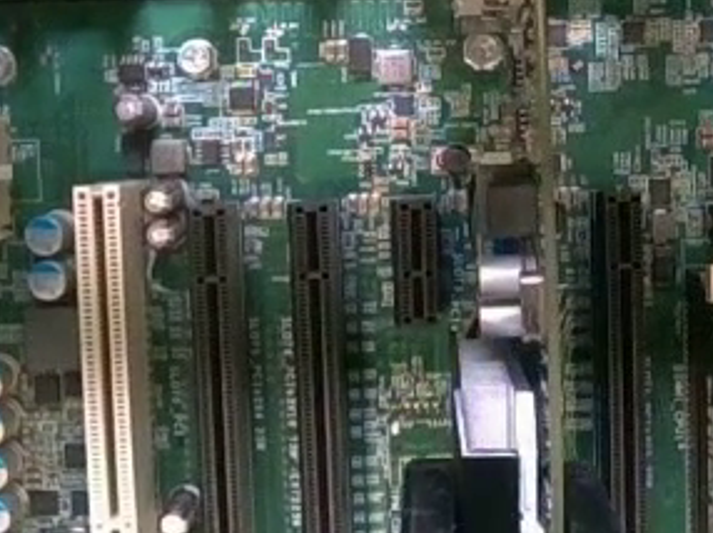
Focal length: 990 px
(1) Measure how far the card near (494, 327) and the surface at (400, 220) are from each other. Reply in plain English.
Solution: They're about 5.0 cm apart.
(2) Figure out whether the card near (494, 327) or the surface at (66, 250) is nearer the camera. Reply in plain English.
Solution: Going with the card near (494, 327).
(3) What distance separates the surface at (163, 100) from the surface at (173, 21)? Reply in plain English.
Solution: Close to 1.6 cm.
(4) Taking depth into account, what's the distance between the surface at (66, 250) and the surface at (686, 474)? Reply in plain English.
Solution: Estimated: 13.5 cm.
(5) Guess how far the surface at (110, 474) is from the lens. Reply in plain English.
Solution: I'd say 19.7 cm.
